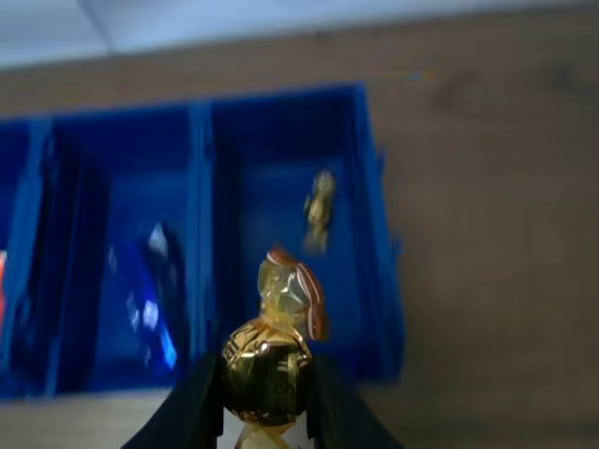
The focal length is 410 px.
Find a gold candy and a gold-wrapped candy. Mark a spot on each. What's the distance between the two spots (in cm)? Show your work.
Gold candy: pixel (321, 198), depth ≈ 30.1 cm
Gold-wrapped candy: pixel (266, 349), depth ≈ 8.4 cm
Difference in the image plane ≈ 6.0 cm
Depth difference = 30.1 − 8.4 = 21.7 cm
Total distance = √(difference in the image plane² + depth difference²) = √(6.0² + 21.7²) = 22.5 cm
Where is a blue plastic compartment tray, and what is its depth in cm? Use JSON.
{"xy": [44, 187], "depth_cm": 23.8}
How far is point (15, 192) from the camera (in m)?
0.321
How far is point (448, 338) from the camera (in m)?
0.266
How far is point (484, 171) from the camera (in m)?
0.307
